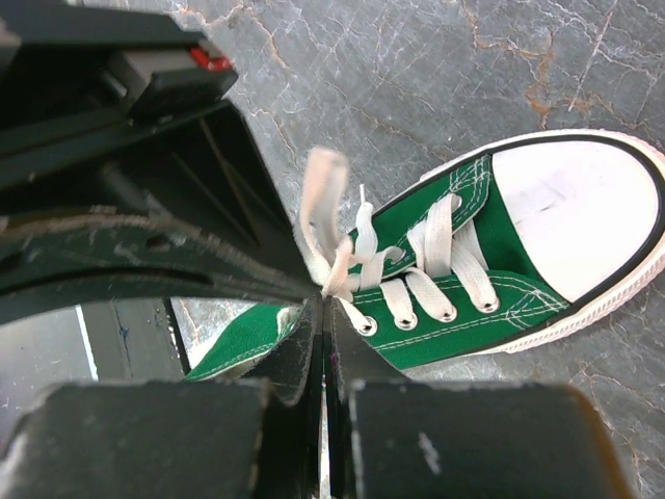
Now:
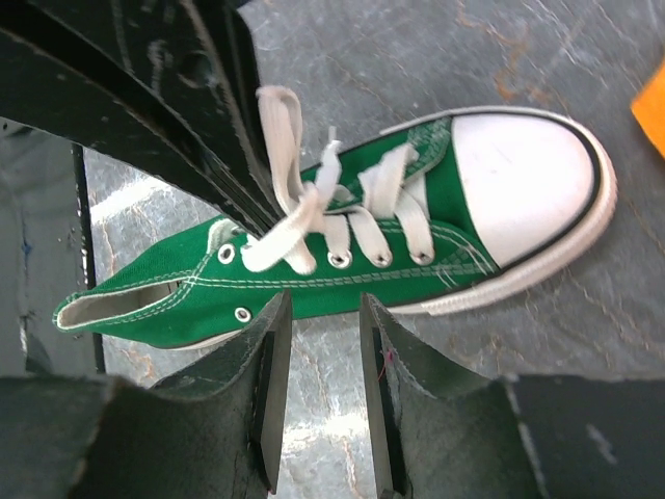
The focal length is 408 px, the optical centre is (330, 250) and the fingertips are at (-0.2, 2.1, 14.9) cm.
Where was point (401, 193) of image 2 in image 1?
[453, 245]
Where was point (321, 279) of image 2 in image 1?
[392, 342]
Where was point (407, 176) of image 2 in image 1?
[456, 226]
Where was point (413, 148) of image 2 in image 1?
[456, 194]
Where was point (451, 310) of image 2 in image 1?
[530, 346]
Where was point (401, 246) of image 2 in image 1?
[464, 301]
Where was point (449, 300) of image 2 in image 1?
[525, 340]
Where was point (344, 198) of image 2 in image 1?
[398, 256]
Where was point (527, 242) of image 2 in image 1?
[597, 276]
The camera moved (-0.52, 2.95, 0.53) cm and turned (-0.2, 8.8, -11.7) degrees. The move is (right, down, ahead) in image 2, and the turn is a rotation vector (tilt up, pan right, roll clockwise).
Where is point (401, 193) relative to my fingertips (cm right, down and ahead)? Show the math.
In image 1: (453, 245)
Lens distortion: small
With the camera's turn undone = (453, 245) rotated by (0.2, -8.8, 11.7) degrees = (386, 262)
Disparity in y = 262 − 193 = 69 px
Pixels from centre = 262 − 250 = 12 px
Depth = (focal length × move down − pixels from centre × move ahead) / disparity = (408 × 2.95 − 12 × 0.53) / 69 = (1203.6 − 6.36) / 69 = 1197.24 / 69 = 17.4 cm
Right of the camera = (x − centre x) × depth / focal length = (401 − 330) × 17.4 / 408 = 3.0 cm
Down from the camera = (y − centre y) × depth / focal length = (193 − 250) × 17.4 / 408 = -2.4 cm
Offset = (right, down, depth) − fingertips = (3.0, -2.4, 17.4) − (-0.2, 2.1, 14.9) = (3.2, -4.5, 2.5) cm
Between the fingers? no
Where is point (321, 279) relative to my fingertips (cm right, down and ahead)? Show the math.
In image 1: (392, 342)
Lens distortion: small
With the camera's turn undone = (392, 342) rotated by (0.2, -8.8, 11.7) degrees = (310, 344)
Disparity in y = 344 − 279 = 65 px
Pixels from centre = 344 − 250 = 94 px
Depth = (focal length × move down − pixels from centre × move ahead) / disparity = (408 × 2.95 − 94 × 0.53) / 65 = (1203.6 − 49.82) / 65 = 1153.78 / 65 = 17.8 cm
Right of the camera = (x − centre x) × depth / focal length = (321 − 330) × 17.8 / 408 = -0.4 cm
Down from the camera = (y − centre y) × depth / focal length = (279 − 250) × 17.8 / 408 = 1.3 cm
Offset = (right, down, depth) − fingertips = (-0.4, 1.3, 17.8) − (-0.2, 2.1, 14.9) = (-0.2, -0.8, 2.9) cm
Between the fingers? no
